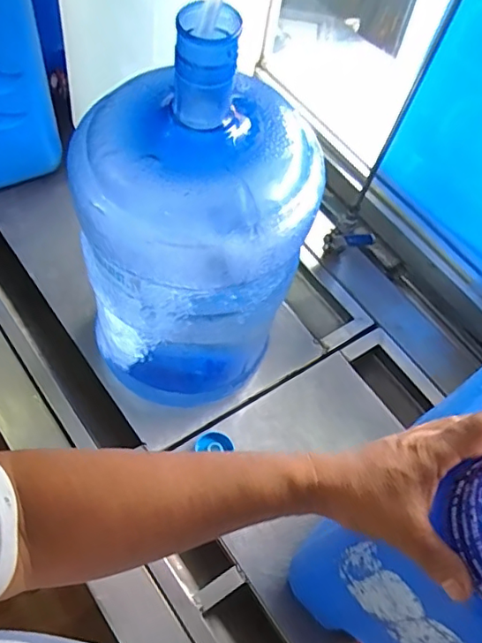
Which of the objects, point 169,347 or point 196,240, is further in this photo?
point 169,347

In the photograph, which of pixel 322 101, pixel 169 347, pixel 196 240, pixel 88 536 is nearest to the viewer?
pixel 88 536

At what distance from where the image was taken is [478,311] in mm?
914

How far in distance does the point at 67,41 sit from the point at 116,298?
1.737 feet

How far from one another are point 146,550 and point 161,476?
5.8 cm

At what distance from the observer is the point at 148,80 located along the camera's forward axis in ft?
1.89

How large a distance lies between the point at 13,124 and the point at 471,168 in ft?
2.33

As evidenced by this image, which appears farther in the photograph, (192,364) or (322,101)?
(322,101)

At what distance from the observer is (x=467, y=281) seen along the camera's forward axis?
3.052ft

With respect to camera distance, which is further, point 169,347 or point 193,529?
point 169,347

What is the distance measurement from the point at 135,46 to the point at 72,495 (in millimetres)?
857

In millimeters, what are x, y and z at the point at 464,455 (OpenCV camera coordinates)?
(145, 92, 370)

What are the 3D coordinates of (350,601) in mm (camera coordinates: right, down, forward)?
(125, 325, 602)

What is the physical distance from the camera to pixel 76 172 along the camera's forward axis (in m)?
0.54

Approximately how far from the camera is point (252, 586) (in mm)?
672

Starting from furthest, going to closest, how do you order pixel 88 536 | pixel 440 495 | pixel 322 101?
pixel 322 101 > pixel 440 495 > pixel 88 536

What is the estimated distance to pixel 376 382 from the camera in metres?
0.88

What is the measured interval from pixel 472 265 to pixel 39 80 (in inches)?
28.93

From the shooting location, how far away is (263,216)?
537 mm

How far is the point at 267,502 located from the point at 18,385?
0.79 m

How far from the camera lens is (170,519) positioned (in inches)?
13.61

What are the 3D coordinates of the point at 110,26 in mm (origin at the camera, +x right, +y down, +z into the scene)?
(-211, -445, 925)

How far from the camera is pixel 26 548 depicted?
321 mm
